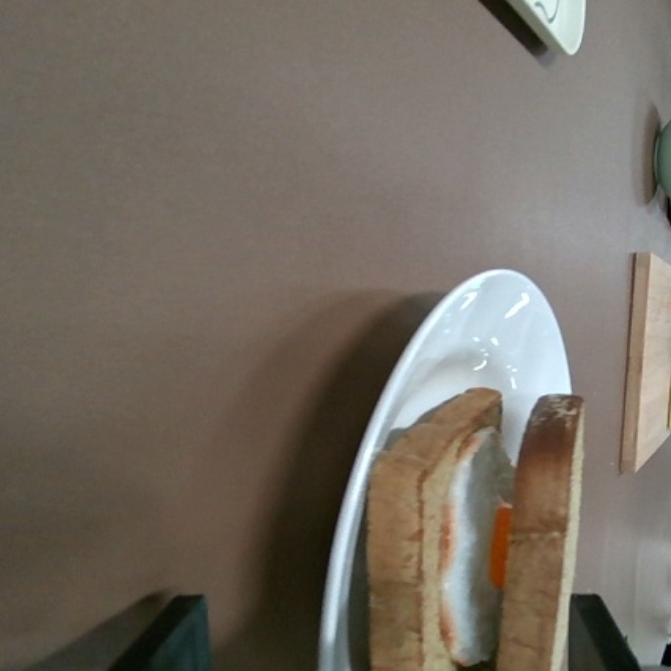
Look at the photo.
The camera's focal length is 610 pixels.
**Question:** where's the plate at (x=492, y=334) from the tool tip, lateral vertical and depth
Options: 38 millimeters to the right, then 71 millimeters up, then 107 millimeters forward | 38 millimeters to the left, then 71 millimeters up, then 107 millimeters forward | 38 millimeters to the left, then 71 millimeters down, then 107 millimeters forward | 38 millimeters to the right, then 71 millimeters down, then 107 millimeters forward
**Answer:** 38 millimeters to the right, then 71 millimeters up, then 107 millimeters forward

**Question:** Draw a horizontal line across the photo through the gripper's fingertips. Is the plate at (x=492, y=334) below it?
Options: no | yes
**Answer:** no

